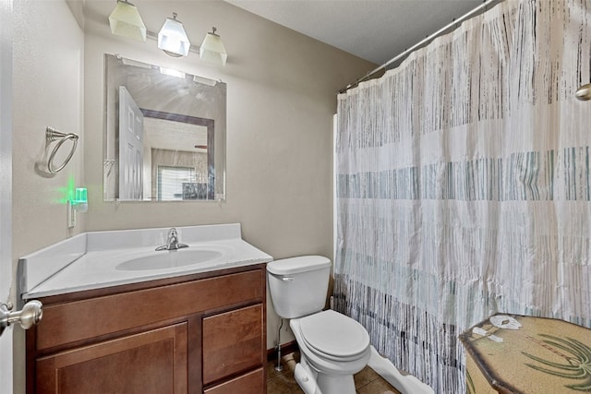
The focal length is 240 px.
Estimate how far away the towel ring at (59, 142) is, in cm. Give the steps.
Opposite edges: (51, 127), (51, 174)
Real size ≈ 18.2 cm
Size in pixels = 174 - 127 = 47 px
Distance = focal length × real size / size in pixels = 240 × 18.2 / 47 = 92.9 cm
